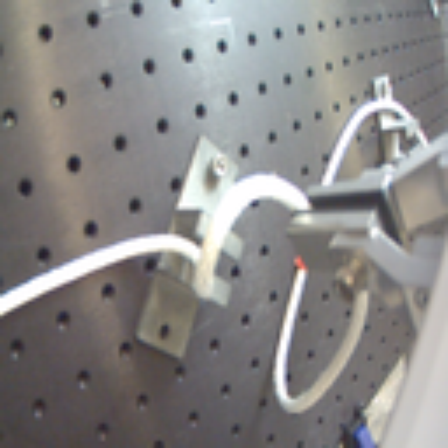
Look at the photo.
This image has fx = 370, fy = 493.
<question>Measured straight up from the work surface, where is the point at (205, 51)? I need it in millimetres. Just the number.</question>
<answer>0</answer>
